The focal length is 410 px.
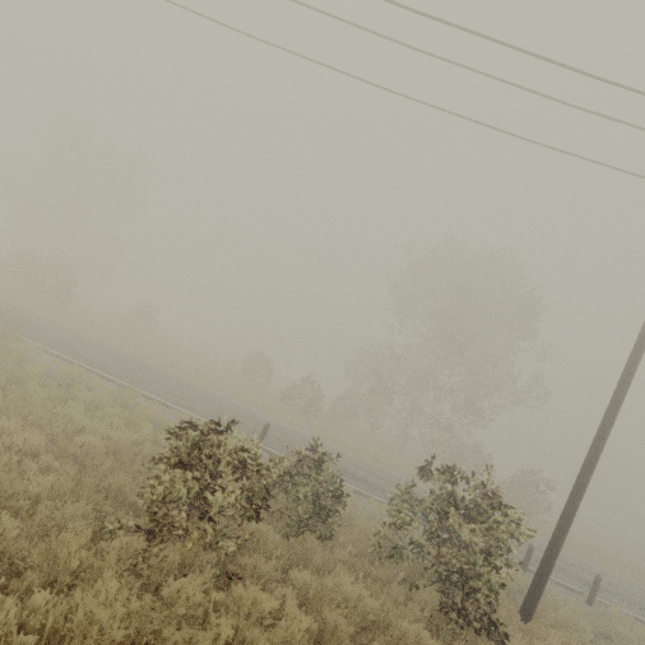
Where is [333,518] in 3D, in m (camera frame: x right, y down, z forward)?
(0.22, 4.24, 8.75)

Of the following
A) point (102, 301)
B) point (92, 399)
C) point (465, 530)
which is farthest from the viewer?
point (102, 301)

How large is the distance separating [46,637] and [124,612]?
71cm

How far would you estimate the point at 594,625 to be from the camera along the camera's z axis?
11.8m

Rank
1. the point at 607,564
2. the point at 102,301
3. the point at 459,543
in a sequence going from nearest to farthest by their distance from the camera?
the point at 459,543, the point at 607,564, the point at 102,301

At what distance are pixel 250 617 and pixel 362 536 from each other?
14.4 ft

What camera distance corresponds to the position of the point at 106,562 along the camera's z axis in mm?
4762

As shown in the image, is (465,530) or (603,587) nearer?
(465,530)

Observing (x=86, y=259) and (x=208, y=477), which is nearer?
(x=208, y=477)

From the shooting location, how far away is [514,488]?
28705mm

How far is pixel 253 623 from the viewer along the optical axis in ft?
17.1

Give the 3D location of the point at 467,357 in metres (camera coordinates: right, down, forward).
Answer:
(10.71, 2.68, 30.93)

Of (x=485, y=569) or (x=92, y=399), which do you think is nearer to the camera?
(x=485, y=569)

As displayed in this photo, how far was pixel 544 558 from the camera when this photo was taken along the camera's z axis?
9.84 meters

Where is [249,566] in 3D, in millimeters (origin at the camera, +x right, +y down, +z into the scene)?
(-1137, 3776, 6173)

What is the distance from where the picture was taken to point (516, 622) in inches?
365

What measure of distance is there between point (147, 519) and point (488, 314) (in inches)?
1193

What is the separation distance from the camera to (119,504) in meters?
6.90

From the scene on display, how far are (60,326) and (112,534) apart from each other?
17.3 m
